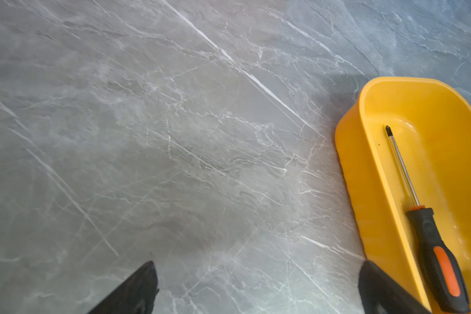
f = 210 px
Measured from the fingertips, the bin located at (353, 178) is 0.17 metres away.
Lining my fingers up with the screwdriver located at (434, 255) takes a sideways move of 0.18 metres right.
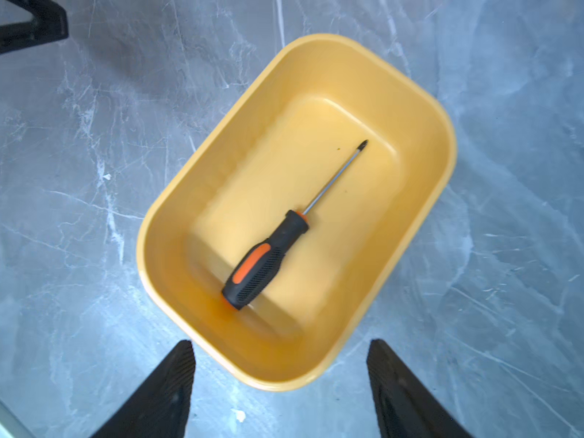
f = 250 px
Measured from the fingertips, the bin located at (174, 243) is 0.16 metres away.
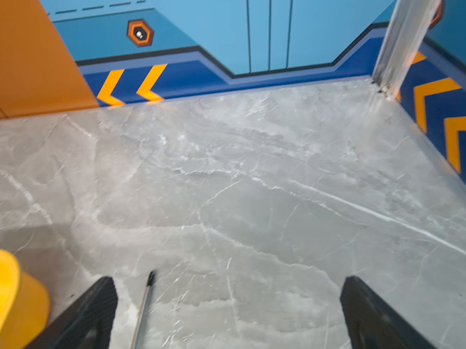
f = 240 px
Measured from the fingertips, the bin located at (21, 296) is 0.22 metres away.
